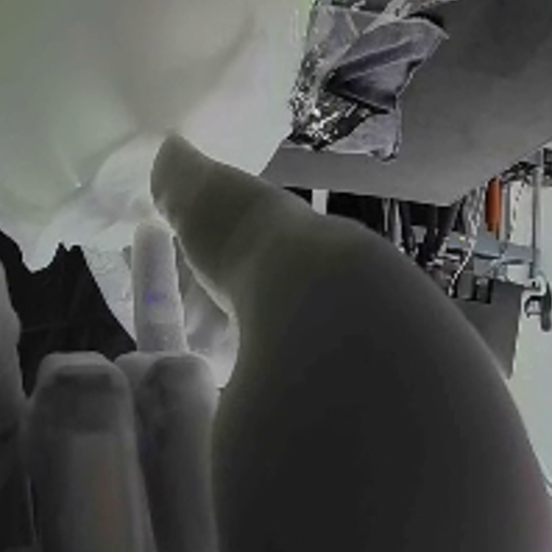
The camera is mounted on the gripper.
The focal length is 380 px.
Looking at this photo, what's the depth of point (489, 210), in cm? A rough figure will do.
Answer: 158 cm
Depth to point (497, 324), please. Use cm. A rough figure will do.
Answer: 142 cm
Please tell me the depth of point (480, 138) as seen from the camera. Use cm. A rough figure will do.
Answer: 41 cm
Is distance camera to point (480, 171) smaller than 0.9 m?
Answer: yes
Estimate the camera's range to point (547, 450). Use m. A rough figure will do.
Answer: 2.49 m
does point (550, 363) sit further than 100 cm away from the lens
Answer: yes
